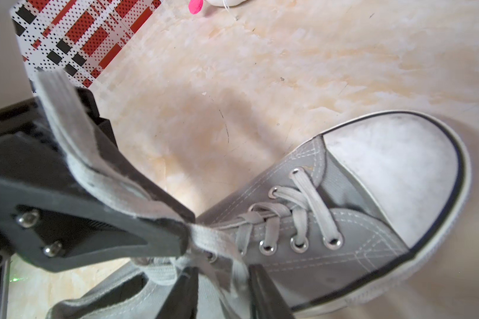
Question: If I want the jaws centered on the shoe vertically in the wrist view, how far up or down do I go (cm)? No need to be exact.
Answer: up: 2 centimeters

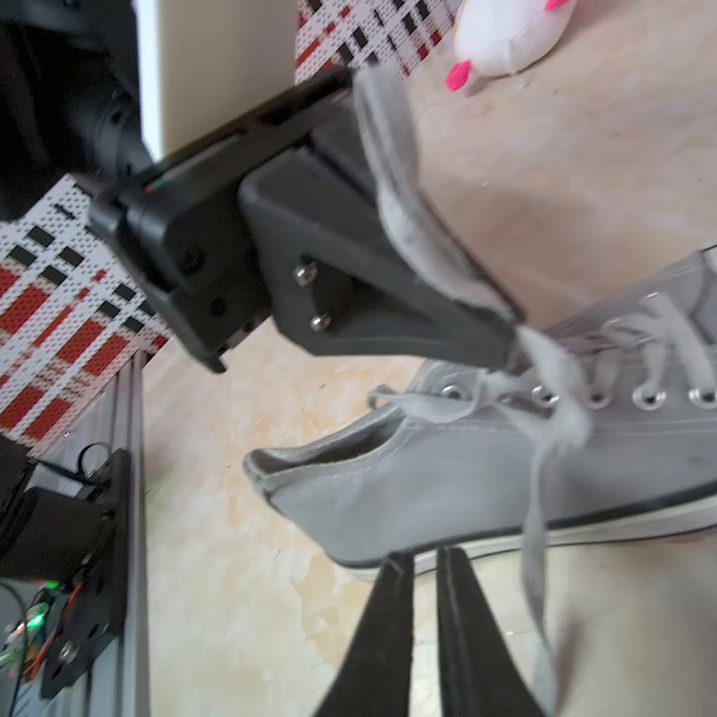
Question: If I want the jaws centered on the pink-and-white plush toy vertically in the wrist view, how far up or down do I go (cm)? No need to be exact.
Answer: up: 17 centimeters

